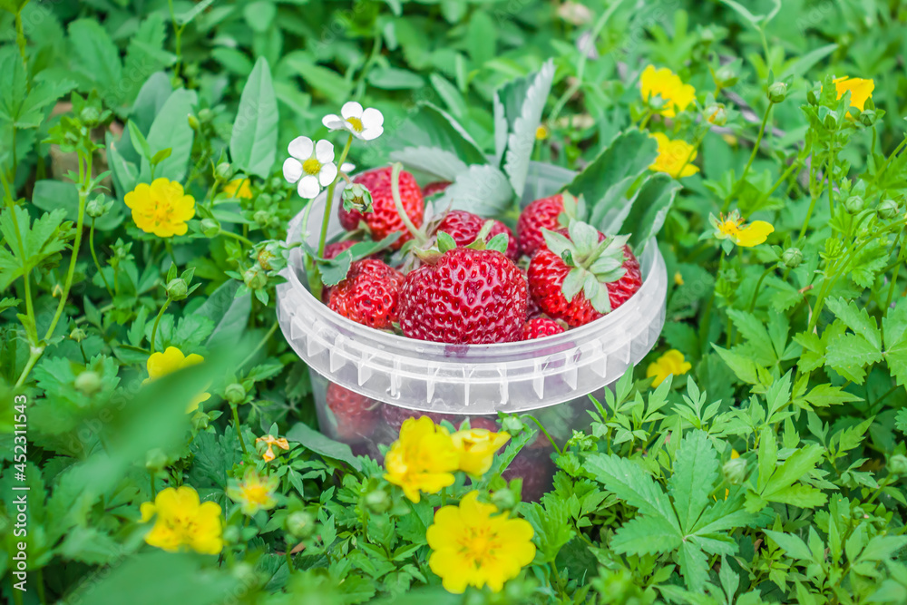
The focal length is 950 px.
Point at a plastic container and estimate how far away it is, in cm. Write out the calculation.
Location: (463, 367)
Edges: (302, 359), (650, 348)
Apparent size = √((650 - 302)² + (359 - 348)²) = 348 px
Real size ≈ 10.6 cm
Distance = focal length × real size / apparent size = 950 × 10.6 / 348 = 28.9 cm
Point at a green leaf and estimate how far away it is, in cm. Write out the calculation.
Location: (524, 121)
Edges: (517, 196), (546, 62)
Apparent size = √((546 - 517)² + (196 - 62)²) = 137 px
Real size ≈ 4.9 cm
Distance = focal length × real size / apparent size = 950 × 4.9 / 137 = 34.0 cm
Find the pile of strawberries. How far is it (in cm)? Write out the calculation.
Location: (480, 273)
Edges: (325, 254), (640, 281)
Apparent size = √((640 - 325)² + (281 - 254)²) = 316 px
Real size ≈ 10.0 cm
Distance = focal length × real size / apparent size = 950 × 10.0 / 316 = 30.1 cm
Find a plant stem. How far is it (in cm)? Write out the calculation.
Location: (331, 199)
Edges: (318, 256), (350, 134)
Apparent size = √((350 - 318)² + (256 - 134)²) = 126 px
Real size ≈ 3.8 cm
Distance = focal length × real size / apparent size = 950 × 3.8 / 126 = 28.7 cm
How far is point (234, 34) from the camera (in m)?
0.418
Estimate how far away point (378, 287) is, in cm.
30.3
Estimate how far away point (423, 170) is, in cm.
35.5
